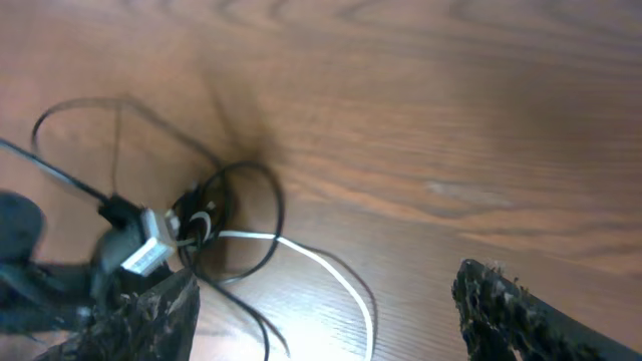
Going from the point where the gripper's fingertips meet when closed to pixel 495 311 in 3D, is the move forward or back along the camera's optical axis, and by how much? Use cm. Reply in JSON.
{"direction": "back", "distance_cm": 2.1}

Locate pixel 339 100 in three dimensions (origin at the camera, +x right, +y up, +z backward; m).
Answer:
(0.026, 0.096, -0.401)

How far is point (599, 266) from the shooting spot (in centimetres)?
29.7

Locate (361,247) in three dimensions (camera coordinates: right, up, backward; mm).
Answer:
(48, -75, -359)

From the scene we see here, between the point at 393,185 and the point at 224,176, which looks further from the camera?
the point at 224,176

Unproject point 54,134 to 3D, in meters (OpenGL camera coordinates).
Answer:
(-0.432, 0.072, -0.528)

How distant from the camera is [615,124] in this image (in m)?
0.315

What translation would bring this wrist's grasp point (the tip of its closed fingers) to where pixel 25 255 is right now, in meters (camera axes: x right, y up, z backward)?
(-0.204, -0.018, -0.130)

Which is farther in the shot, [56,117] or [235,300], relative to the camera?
[56,117]

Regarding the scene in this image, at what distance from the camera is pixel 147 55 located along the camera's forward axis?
0.504 metres

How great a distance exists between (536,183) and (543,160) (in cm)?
2.4

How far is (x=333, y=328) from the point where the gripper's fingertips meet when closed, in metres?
0.286

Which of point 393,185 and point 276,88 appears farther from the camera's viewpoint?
point 276,88

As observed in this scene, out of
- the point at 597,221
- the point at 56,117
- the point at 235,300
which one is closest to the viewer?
the point at 597,221

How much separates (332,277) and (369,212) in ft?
0.273

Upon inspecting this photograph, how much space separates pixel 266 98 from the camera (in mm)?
429

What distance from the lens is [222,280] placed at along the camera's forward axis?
39.7 centimetres

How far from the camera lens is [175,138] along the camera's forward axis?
458 mm

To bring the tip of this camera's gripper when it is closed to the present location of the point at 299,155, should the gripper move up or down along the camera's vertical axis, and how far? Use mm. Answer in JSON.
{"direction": "up", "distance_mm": 63}

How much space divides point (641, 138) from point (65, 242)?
71.5 centimetres

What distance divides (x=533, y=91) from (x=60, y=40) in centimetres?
73.7

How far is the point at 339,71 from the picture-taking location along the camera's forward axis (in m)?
0.408

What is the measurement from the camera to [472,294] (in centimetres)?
8.3

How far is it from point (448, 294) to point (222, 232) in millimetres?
270

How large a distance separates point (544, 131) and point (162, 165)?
0.469 metres

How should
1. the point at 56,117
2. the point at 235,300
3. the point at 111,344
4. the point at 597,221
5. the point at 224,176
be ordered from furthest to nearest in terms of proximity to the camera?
the point at 56,117 > the point at 224,176 > the point at 235,300 > the point at 597,221 > the point at 111,344

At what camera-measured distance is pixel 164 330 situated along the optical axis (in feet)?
0.255
